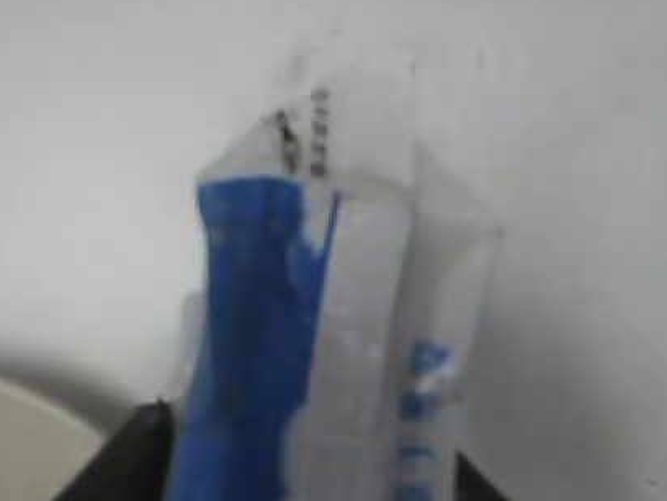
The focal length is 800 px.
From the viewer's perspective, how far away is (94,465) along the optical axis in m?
0.095

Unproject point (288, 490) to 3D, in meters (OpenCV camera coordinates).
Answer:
(-0.004, 0.023, 0.077)

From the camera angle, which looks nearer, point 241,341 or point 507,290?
point 241,341

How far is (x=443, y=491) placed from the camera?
92 millimetres

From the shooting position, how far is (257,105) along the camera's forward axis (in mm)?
234

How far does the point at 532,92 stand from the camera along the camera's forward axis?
0.804 feet

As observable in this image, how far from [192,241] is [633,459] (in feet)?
0.465

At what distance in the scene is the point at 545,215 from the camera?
24.2cm

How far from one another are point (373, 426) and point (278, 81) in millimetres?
170

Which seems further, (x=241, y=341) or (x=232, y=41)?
(x=232, y=41)

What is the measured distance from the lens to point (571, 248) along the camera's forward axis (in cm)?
24.2

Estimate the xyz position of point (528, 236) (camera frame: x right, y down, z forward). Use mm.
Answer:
(57, -4, 241)

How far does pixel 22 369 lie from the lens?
220 millimetres

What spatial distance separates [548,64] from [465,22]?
0.091 ft

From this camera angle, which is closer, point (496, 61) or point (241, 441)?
point (241, 441)

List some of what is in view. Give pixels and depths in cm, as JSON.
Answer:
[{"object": "carton", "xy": [308, 379], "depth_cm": 7.8}]

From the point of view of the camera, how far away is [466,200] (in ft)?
0.785
